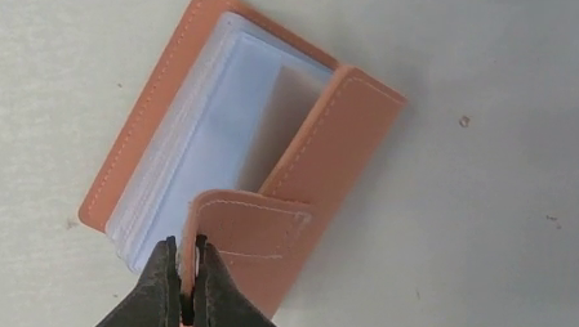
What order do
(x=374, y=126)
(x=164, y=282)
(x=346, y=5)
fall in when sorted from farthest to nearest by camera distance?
1. (x=346, y=5)
2. (x=374, y=126)
3. (x=164, y=282)

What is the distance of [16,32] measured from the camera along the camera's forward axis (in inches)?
7.76

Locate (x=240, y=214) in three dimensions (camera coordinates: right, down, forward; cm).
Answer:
(-1.4, 1.4, 15.1)

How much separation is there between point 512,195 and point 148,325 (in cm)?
19.2

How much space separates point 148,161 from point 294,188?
62mm

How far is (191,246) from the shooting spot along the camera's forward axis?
5.22 inches

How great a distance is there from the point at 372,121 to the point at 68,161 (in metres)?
0.116

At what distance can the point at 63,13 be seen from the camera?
0.199 m

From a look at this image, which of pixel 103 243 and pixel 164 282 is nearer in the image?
pixel 164 282

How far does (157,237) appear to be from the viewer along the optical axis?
0.190m

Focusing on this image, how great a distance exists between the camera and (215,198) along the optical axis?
0.143 meters

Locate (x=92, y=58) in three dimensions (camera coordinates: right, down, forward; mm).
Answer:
(-75, -40, 204)

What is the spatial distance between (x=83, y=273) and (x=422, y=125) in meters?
0.150

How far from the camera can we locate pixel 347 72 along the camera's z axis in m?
0.173

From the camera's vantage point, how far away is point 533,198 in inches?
9.60

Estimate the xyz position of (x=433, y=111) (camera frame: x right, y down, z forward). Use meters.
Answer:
(0.055, -0.020, 0.229)

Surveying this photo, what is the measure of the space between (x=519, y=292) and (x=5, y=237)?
8.57 inches

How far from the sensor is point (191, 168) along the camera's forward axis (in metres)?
0.191

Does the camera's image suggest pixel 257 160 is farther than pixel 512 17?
No

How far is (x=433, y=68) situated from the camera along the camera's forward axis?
22.5cm

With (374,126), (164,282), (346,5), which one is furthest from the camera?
(346,5)

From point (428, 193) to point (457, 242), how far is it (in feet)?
0.083

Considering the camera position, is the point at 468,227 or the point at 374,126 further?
the point at 468,227
